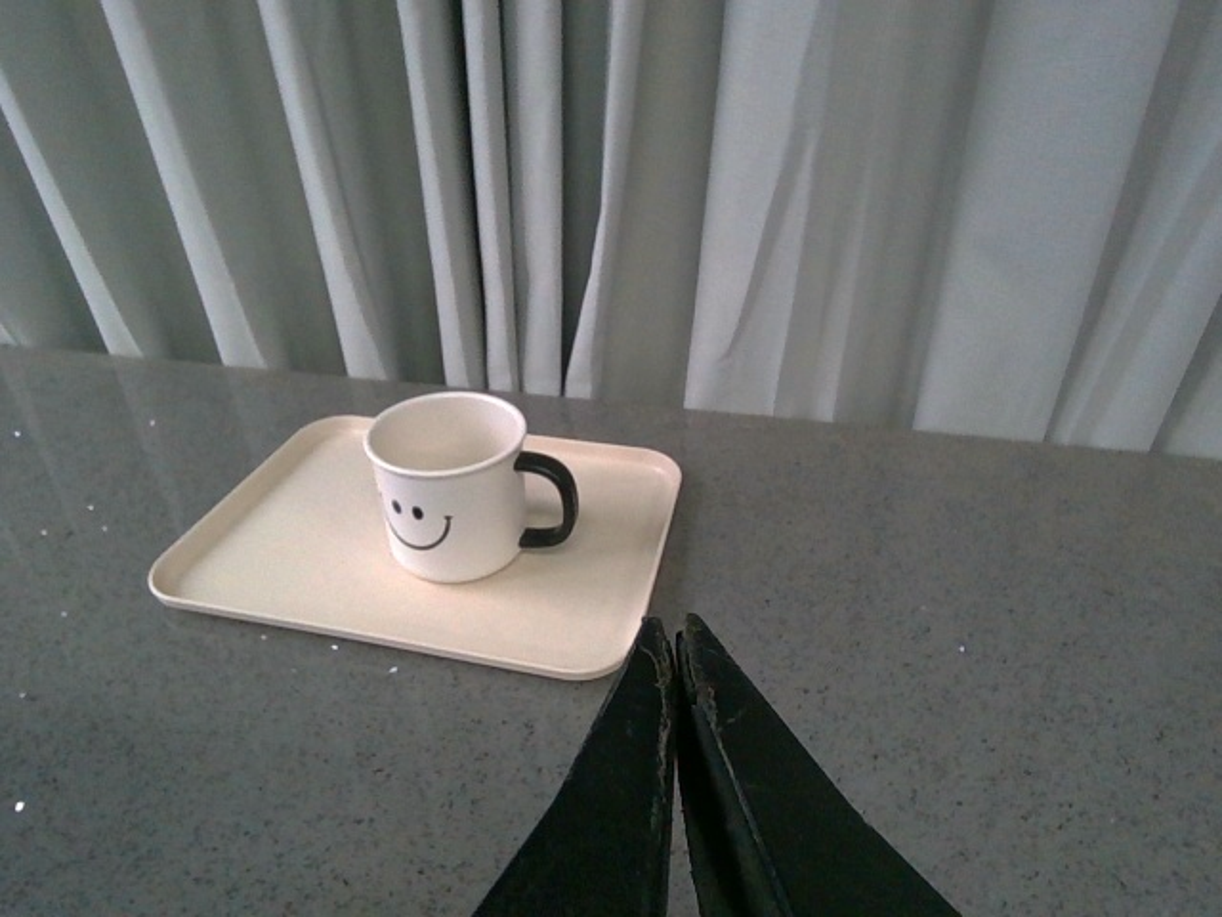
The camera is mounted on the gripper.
The plate at x=291, y=553 lies, in relation to the handle at x=531, y=463, on the left side of it in the image.
Going from the plate at x=291, y=553 to the mug at x=464, y=530 in camera left/right, up/down and forward/back terms: 125 millimetres to the right, 20 millimetres up and 55 millimetres back.
